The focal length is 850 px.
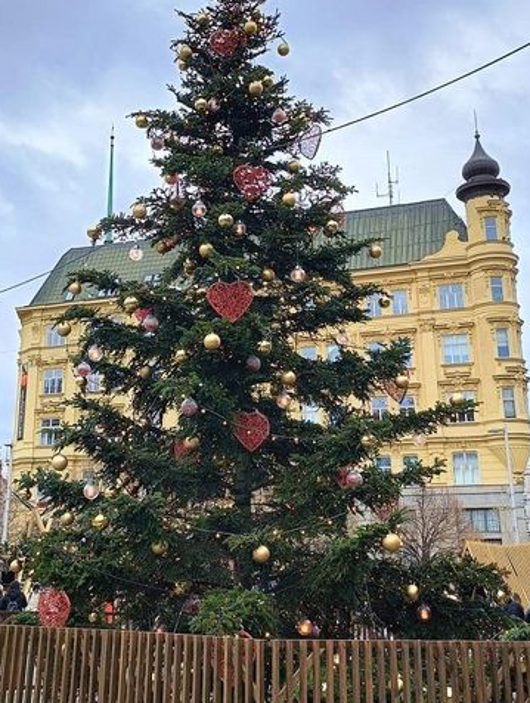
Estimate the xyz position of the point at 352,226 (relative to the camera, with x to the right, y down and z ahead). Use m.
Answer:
(5.74, -8.30, 56.35)

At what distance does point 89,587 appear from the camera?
417 inches

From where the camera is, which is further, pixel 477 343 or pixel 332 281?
pixel 477 343

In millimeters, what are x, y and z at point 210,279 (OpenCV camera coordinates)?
(-743, -980, 11522)

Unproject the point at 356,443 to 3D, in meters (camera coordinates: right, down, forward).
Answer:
(1.10, 1.09, 10.55)

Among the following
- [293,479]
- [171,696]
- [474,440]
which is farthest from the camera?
[474,440]

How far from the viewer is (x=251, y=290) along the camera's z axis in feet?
37.9

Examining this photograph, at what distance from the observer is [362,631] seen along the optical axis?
11478mm

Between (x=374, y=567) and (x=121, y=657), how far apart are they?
3230mm

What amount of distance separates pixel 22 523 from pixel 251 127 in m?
44.1

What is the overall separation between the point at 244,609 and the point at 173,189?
20.0 ft

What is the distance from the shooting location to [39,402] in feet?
188

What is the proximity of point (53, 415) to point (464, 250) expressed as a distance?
92.3 feet

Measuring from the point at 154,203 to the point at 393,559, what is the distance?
5.95 m

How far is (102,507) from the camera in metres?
10.6

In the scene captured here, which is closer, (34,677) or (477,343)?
(34,677)

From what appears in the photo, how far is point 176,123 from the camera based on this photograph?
41.6 ft

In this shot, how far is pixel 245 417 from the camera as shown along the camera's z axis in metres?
11.4

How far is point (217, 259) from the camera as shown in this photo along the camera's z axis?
11.2 m

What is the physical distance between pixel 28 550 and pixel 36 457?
4533 centimetres

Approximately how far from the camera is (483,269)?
50584mm

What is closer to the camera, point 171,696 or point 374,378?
point 171,696

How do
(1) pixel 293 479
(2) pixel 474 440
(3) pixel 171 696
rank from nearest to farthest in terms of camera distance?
(3) pixel 171 696 < (1) pixel 293 479 < (2) pixel 474 440
